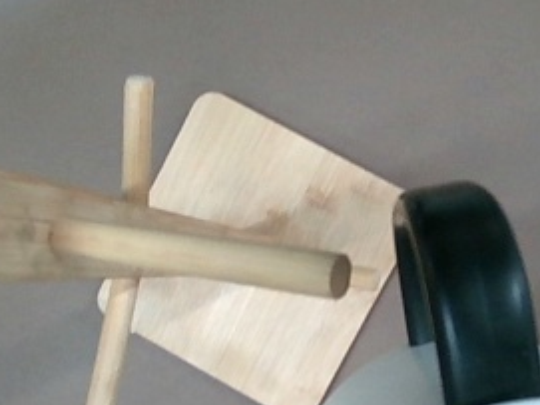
distance from camera to pixel (x=373, y=302)?
47.7 cm.
Which is further off, pixel (x=401, y=184) or the rack peg at (x=216, y=256)? (Use "can't see it" if it's out of view.)
Pixel (x=401, y=184).
At what distance from the camera does the black handle appear? (Use "can't see it" if it's out of view.)
11.9 cm.
How far away does pixel (x=114, y=274) sit from the point where this was shot?
21.0 cm.
